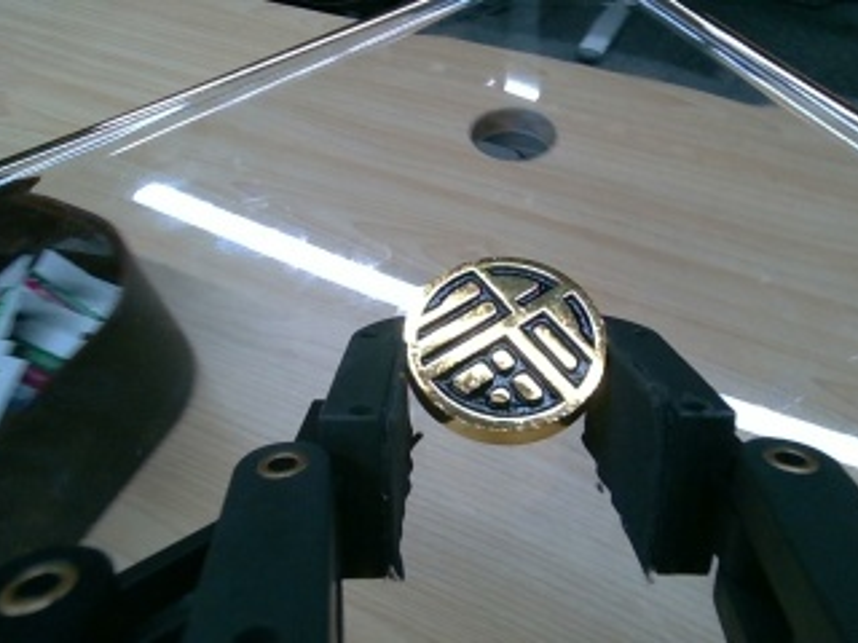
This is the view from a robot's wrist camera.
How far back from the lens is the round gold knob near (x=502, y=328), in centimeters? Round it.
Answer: Seen from the camera, the round gold knob near (x=502, y=328) lies at a depth of 9 cm.
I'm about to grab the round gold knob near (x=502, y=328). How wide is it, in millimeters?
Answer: The estimated width of the round gold knob near (x=502, y=328) is 31 mm.
